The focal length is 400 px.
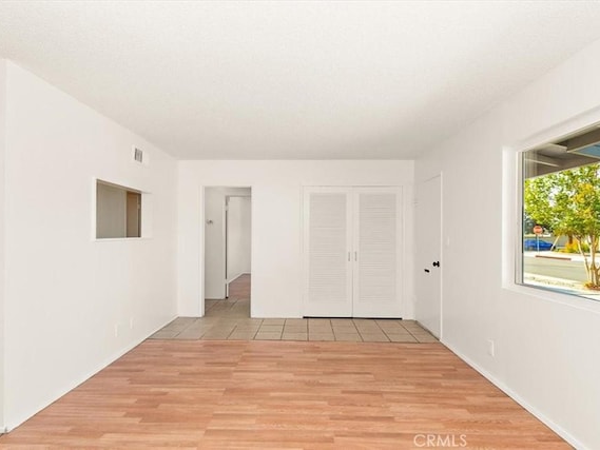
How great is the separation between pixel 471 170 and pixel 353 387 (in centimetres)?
234

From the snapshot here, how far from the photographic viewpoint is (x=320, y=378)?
3470 mm

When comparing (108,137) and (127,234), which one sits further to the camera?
(127,234)

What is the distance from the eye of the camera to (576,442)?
7.83 ft

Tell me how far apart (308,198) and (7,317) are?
13.5ft

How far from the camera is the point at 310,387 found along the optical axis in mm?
3280

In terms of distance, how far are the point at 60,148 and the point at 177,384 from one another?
7.04ft

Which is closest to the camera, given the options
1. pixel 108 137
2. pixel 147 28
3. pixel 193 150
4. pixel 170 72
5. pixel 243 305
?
pixel 147 28

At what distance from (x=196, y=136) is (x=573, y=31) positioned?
11.8ft

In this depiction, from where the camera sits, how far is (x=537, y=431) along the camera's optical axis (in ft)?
8.49

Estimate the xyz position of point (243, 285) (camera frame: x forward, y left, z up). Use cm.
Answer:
(984, 142, -150)

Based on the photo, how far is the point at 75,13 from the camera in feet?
6.46

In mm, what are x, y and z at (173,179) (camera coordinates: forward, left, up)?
(5831, 1868, 669)

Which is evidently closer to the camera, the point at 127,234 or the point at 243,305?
the point at 127,234

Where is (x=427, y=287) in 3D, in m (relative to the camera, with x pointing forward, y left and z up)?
(5.29, -1.70, -0.83)

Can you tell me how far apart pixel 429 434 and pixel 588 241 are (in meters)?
1.60

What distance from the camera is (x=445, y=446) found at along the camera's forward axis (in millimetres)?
2412

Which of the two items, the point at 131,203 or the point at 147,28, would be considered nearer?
the point at 147,28

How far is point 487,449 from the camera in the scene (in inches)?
93.6

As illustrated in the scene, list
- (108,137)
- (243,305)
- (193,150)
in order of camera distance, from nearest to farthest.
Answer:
(108,137), (193,150), (243,305)

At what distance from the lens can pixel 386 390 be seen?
3226 mm

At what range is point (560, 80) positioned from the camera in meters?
2.56

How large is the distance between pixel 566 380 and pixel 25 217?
372 cm
